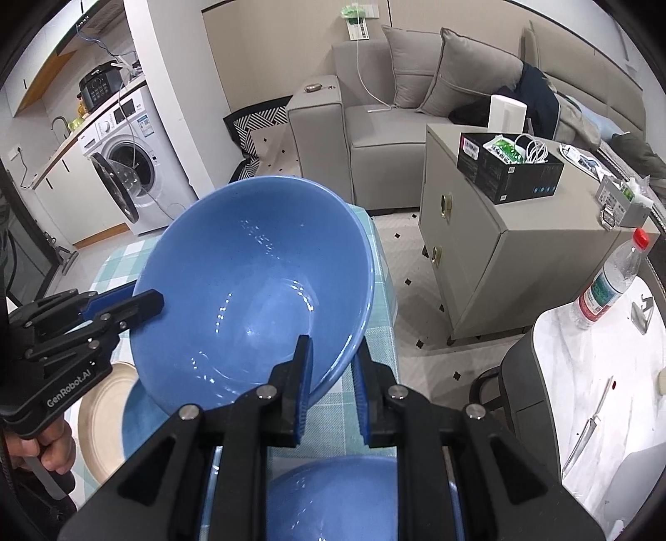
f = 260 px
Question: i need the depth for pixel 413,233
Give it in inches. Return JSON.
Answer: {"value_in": 39}

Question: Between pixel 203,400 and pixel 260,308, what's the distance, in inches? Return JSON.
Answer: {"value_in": 3}

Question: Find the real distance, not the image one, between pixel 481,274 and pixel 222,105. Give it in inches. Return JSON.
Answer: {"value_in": 63}

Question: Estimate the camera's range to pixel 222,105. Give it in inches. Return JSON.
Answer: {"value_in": 47}

